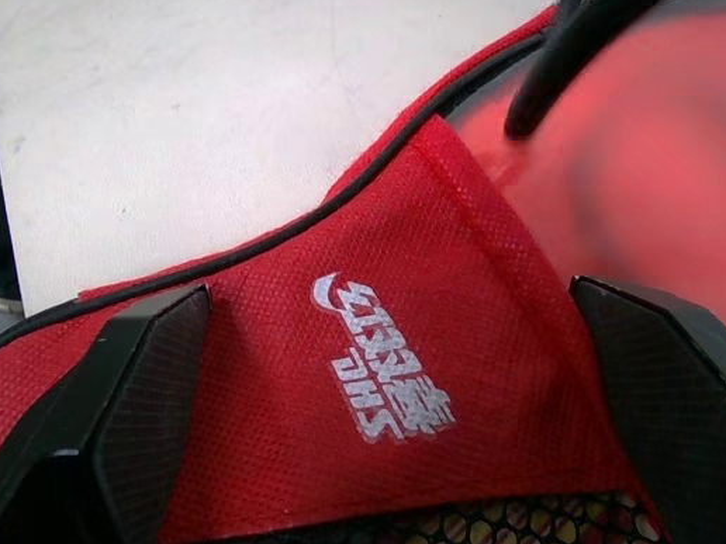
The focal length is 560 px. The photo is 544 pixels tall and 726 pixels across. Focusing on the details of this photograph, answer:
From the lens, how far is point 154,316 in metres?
0.077

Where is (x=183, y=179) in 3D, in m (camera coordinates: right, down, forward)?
(-0.047, -0.024, 0.140)

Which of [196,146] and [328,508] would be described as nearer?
[328,508]

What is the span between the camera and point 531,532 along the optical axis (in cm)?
9.0

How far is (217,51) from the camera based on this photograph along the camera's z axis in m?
0.160

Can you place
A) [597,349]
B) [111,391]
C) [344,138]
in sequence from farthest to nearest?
[344,138] > [597,349] > [111,391]

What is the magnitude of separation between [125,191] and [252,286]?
5.6 cm

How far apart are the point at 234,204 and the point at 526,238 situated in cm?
7.0

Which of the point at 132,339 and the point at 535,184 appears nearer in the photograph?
the point at 132,339

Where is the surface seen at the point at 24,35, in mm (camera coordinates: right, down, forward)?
(-109, -76, 168)

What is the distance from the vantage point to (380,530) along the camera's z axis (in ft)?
0.287

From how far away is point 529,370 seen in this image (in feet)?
0.316

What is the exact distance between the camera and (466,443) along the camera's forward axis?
0.300ft

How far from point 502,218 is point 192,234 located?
72 millimetres

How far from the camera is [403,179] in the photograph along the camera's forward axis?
4.70 inches

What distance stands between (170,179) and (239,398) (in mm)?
71

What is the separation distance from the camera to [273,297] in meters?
0.104

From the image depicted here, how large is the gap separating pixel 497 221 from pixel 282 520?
2.53 inches

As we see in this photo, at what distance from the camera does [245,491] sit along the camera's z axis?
88 millimetres

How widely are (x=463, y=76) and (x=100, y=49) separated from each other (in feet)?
0.366

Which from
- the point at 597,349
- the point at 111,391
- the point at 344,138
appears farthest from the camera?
the point at 344,138

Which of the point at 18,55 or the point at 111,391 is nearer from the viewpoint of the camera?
the point at 111,391

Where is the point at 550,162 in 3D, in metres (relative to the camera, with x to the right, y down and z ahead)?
(0.041, -0.024, 0.121)
